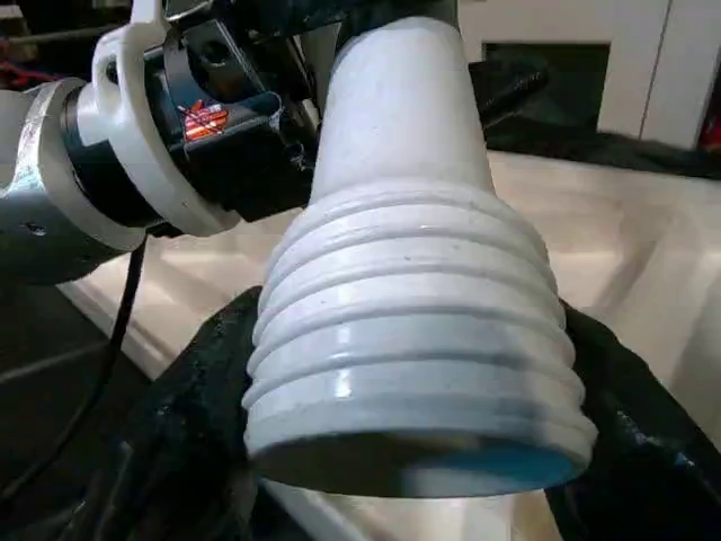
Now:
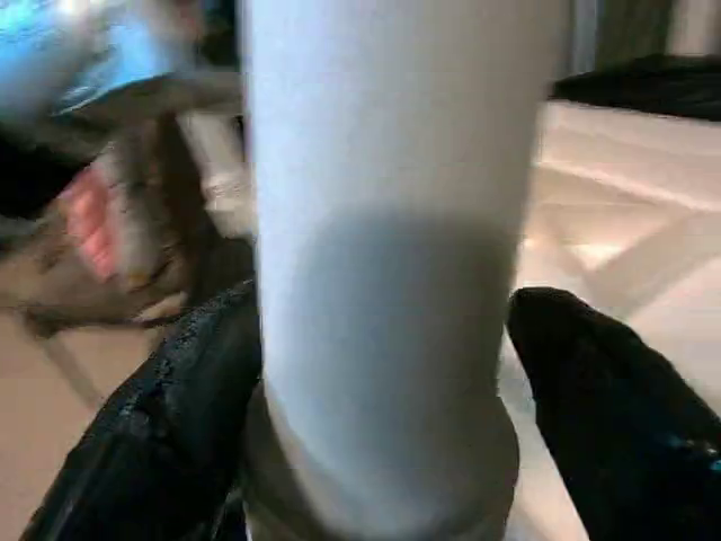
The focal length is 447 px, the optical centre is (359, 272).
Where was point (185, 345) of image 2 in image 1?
on the gripper
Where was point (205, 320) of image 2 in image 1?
on the gripper
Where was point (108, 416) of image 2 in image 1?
on the gripper
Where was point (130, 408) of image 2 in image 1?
on the gripper
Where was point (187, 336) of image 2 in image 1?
on the gripper
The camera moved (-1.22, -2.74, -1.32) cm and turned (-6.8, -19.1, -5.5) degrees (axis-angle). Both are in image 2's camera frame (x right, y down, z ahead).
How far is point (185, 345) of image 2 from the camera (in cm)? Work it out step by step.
Match in image 1: it moves with the camera, so can't triangulate
Estimated depth ≈ 7.3 cm
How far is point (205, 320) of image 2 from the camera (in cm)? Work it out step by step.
Match in image 1: it moves with the camera, so can't triangulate
Estimated depth ≈ 7.9 cm
